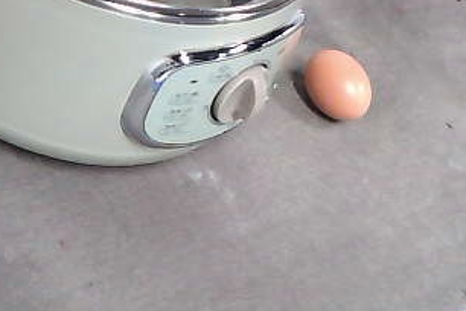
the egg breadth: 58 millimetres.
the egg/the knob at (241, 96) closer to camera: The knob.
